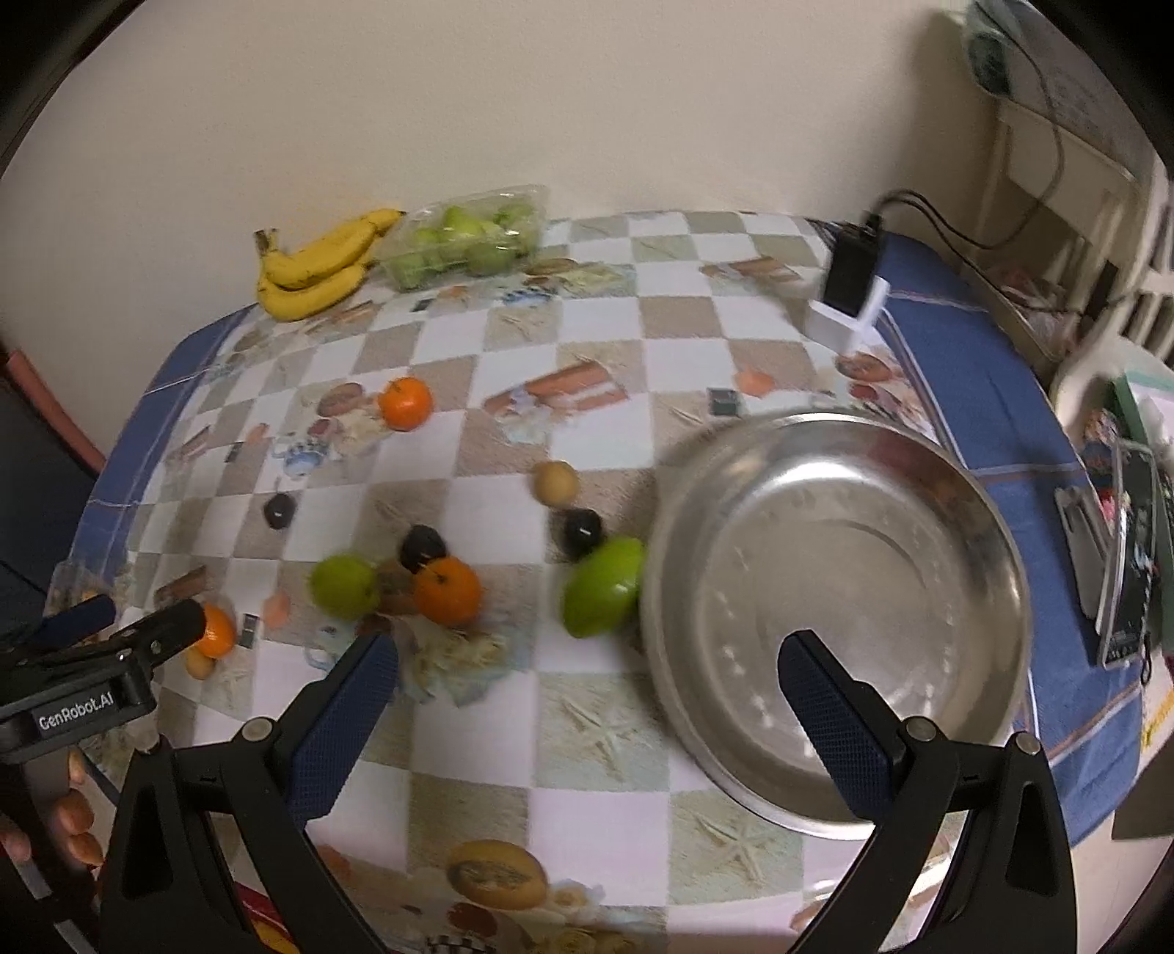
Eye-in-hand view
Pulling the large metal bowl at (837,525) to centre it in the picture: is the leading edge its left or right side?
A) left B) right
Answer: A
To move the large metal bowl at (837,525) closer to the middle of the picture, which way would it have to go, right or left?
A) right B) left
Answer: B
